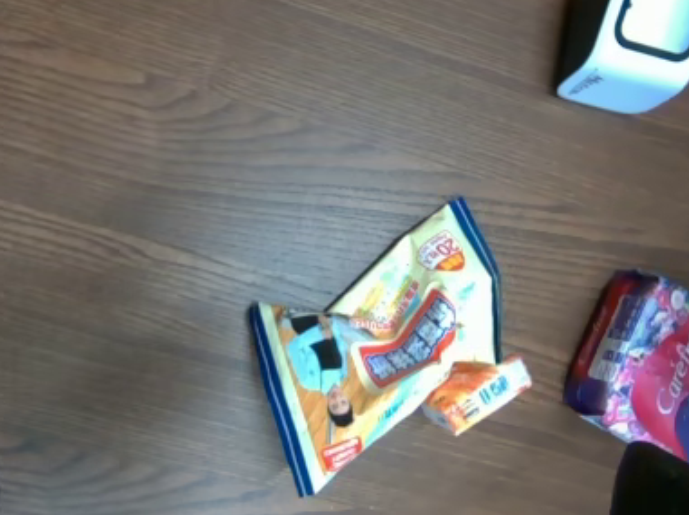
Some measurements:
Query: right of the claw: the yellow packet at <358, 358>? Answer yes or no.
Result: yes
Query: What depth does the camera see the yellow packet at <358, 358> at? Reply in plain English.
Result: The depth is 42.0 cm.
